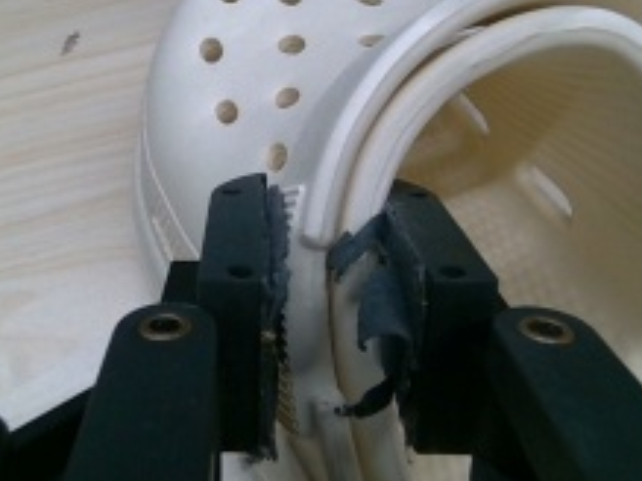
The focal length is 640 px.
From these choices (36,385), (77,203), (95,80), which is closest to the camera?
(36,385)

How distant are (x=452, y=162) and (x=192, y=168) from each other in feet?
0.25

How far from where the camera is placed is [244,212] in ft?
0.31

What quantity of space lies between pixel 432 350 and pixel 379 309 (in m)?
0.01

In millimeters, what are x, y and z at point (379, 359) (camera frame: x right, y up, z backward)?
(8, -16, -87)

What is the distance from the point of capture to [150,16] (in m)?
0.27

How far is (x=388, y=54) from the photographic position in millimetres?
93

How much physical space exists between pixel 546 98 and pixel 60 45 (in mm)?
207

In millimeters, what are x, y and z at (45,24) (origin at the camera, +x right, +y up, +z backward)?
(-124, 97, -271)

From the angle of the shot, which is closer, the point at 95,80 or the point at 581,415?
the point at 581,415

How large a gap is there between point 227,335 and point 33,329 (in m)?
0.14

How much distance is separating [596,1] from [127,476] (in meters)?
0.10

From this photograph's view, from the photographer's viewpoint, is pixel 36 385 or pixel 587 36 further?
pixel 36 385

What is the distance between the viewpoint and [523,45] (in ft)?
0.32

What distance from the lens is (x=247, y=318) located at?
3.04 inches

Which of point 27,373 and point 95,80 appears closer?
point 27,373

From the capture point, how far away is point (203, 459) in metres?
0.05

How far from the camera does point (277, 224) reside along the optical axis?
9.5cm

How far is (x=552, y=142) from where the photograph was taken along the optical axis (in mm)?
164

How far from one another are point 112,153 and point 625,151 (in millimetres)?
166

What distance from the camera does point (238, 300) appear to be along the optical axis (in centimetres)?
7.7

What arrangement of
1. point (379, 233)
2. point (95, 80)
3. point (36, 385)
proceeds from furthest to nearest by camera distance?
point (95, 80), point (36, 385), point (379, 233)

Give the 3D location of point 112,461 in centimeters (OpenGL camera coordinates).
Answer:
(-1.8, -1.9, -5.3)
